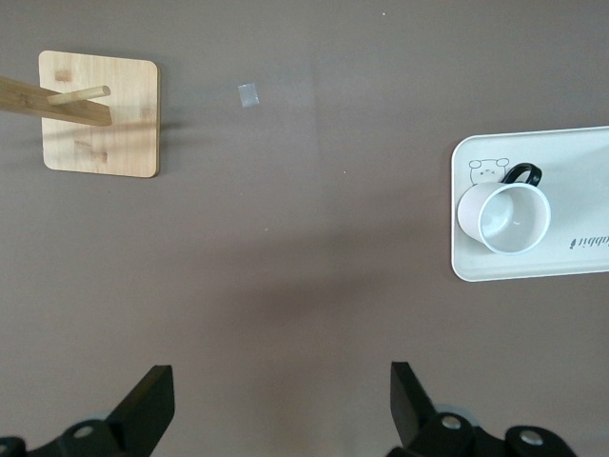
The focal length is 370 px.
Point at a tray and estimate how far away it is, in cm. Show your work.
Pixel: (572, 157)
Edges: (525, 133), (535, 276)
Size in pixels = √((535 − 525)² + (276 − 133)²) = 143 px
True size ≈ 22.2 cm
Depth = focal length × true size ÷ size in pixels = 370 × 22.2 ÷ 143 = 57.4 cm
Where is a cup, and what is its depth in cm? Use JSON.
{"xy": [504, 214], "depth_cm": 55.8}
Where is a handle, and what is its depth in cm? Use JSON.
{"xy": [519, 168], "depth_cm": 52.1}
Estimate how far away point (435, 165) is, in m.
0.54
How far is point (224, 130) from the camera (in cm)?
52.9
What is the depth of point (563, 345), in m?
0.60
